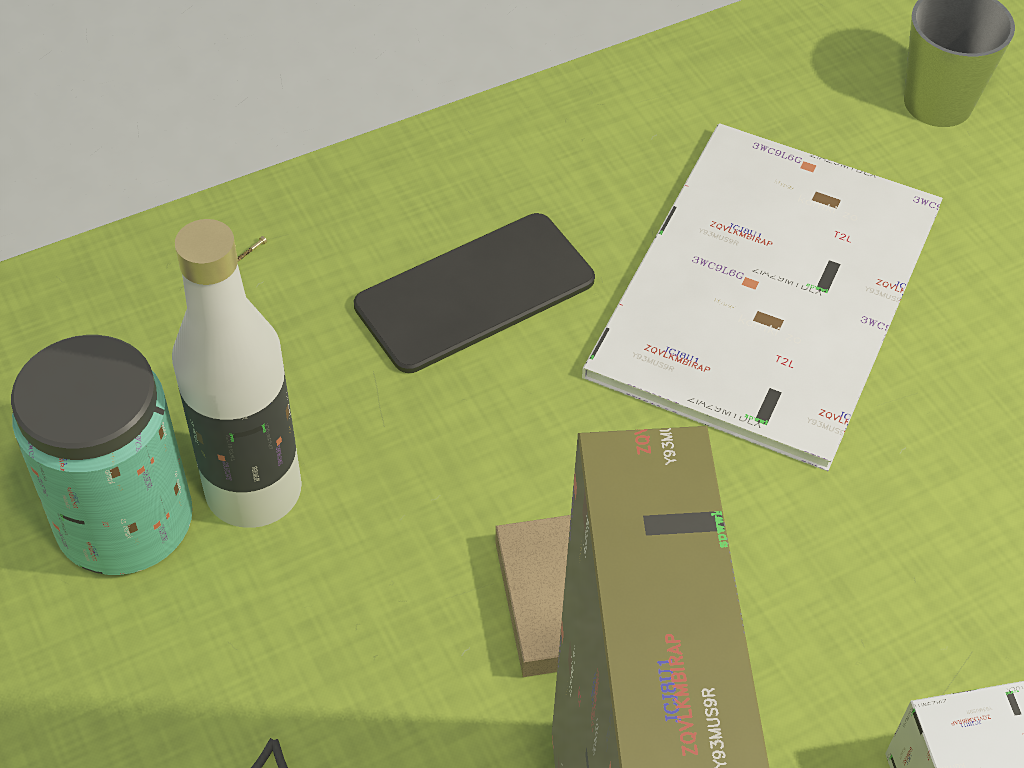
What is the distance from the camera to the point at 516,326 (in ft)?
3.65

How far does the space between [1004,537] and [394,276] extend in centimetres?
43.1

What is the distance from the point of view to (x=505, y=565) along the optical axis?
3.219 feet

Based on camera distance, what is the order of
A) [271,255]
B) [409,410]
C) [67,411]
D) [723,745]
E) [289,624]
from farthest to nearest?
1. [271,255]
2. [409,410]
3. [289,624]
4. [67,411]
5. [723,745]

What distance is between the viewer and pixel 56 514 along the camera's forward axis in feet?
3.11

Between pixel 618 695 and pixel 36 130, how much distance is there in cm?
196.0

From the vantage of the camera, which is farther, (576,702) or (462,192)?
(462,192)

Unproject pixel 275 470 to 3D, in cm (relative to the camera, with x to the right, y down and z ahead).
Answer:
(-14.0, 5.1, 98.1)

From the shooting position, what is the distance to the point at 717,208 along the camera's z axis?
116.5 cm

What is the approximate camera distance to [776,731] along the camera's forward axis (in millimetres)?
944

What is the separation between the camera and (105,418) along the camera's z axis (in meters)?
0.90

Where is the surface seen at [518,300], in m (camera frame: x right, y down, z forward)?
(0.004, -0.056, 1.117)

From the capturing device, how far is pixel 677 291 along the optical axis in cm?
111.9

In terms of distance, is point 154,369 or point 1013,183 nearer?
point 154,369

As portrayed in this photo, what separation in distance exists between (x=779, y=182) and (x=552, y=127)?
0.17 m

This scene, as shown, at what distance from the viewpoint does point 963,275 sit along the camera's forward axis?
3.765ft

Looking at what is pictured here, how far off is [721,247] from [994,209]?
0.21 m
